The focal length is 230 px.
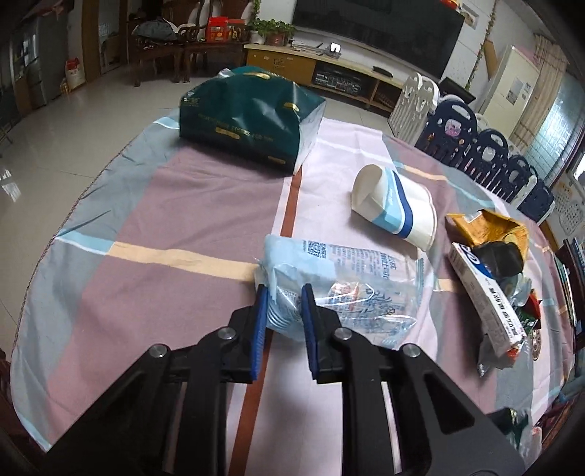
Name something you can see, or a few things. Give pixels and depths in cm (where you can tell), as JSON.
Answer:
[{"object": "striped tablecloth", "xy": [164, 205], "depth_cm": 18.2}, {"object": "white box", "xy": [486, 293]}, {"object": "yellow packet", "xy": [486, 228]}, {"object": "dark green bag", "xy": [249, 119], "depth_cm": 20.5}]

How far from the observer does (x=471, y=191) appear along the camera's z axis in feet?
1.047

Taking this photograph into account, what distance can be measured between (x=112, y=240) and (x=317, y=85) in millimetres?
2123

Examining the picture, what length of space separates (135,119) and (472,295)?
1881 millimetres

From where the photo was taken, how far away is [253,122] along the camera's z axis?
8.07 inches

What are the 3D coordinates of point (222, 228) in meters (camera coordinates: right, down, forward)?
(-0.049, -0.006, 0.179)

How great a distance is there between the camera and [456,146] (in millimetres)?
1062

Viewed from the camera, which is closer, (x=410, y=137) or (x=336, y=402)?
(x=336, y=402)

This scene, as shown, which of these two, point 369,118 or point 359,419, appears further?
point 369,118

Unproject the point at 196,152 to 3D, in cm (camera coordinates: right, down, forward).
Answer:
(-10.0, -9.5, 23.2)

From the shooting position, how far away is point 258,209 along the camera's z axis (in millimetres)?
197

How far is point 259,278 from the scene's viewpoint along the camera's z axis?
5.46 inches

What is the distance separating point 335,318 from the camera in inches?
3.58

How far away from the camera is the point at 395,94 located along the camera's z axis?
5.334ft

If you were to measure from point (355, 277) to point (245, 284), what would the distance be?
0.248 feet

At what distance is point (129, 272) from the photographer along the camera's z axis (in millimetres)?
140

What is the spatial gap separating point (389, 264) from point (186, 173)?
0.204 meters

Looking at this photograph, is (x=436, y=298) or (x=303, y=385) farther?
(x=436, y=298)
